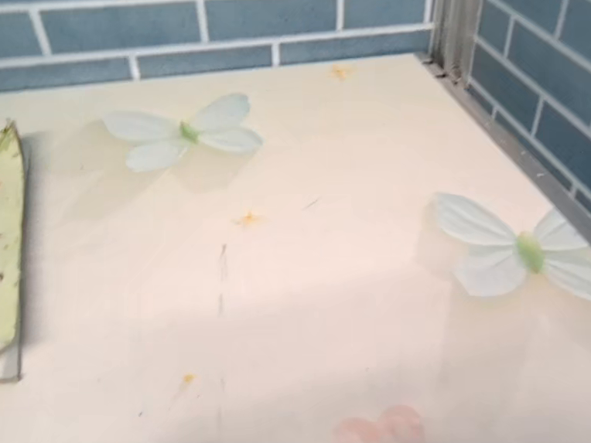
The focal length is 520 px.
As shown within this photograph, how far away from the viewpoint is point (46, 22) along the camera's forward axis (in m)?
0.434

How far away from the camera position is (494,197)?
333mm

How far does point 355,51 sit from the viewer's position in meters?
0.492

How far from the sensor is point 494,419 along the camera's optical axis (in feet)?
0.704

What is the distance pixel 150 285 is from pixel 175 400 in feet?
0.218

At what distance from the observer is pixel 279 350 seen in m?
0.245

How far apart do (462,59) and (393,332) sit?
331 mm

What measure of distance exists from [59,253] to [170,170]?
0.088 meters

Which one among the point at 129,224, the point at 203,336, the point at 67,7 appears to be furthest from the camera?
the point at 67,7

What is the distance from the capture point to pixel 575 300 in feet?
0.865

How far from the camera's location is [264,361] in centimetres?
24.1

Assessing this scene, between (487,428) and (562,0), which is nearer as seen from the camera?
(487,428)

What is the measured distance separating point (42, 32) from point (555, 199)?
1.339 ft

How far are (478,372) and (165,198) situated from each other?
0.672 ft

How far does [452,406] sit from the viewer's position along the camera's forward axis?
0.721 ft

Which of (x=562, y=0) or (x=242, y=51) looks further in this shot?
(x=242, y=51)

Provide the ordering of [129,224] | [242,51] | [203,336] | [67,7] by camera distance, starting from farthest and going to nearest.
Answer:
[242,51] → [67,7] → [129,224] → [203,336]

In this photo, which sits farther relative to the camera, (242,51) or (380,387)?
(242,51)

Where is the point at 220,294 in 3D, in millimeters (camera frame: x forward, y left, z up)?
(272, 35, -35)

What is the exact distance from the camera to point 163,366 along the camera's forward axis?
242 millimetres

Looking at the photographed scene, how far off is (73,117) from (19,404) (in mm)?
243

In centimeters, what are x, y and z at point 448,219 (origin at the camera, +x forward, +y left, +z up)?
(31.3, -9.6, 0.1)

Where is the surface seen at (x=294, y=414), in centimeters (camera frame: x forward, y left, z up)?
(22.2, -0.1, -7.5)
